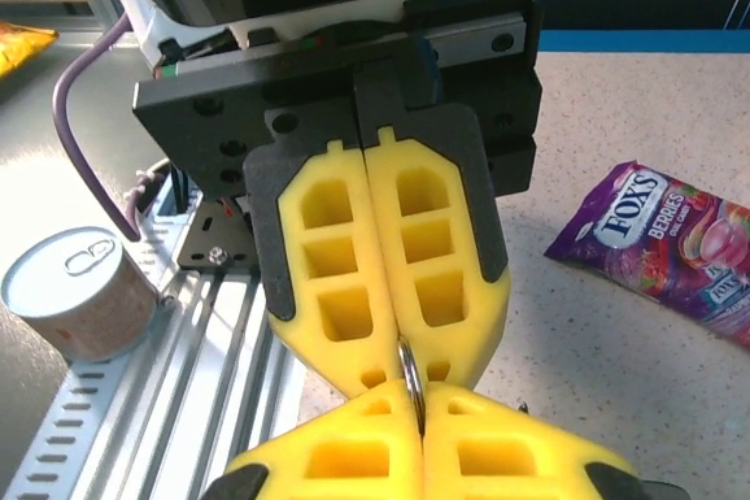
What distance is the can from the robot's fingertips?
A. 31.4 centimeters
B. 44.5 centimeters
A
